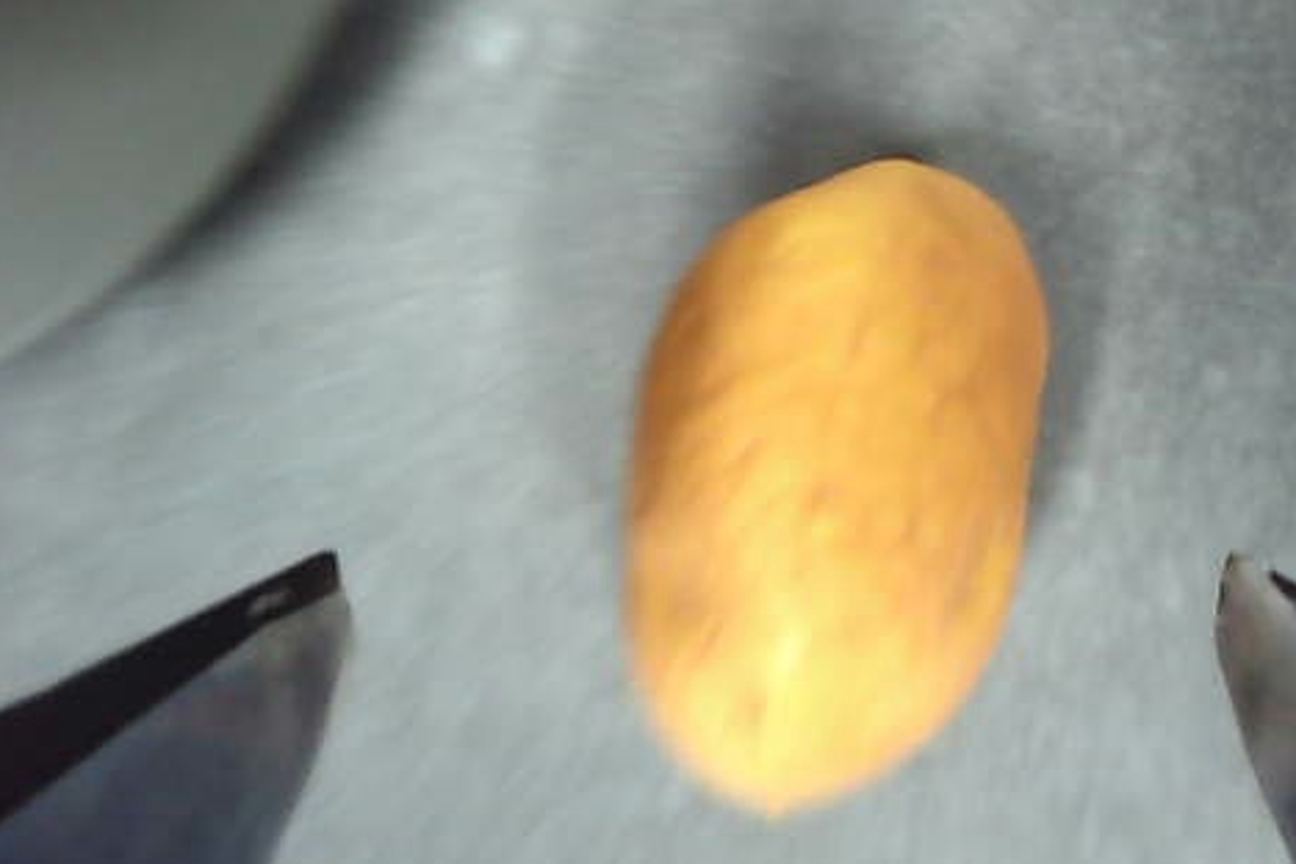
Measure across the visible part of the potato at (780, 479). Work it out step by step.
Physical size ≈ 5.5 cm
Edge pixels: (632, 461), (1025, 511)
Apparent size = sqrt((1025 - 632)^2 + (511 - 461)^2) = 396 px
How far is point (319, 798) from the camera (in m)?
0.22
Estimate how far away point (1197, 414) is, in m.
0.21
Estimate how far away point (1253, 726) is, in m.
0.12
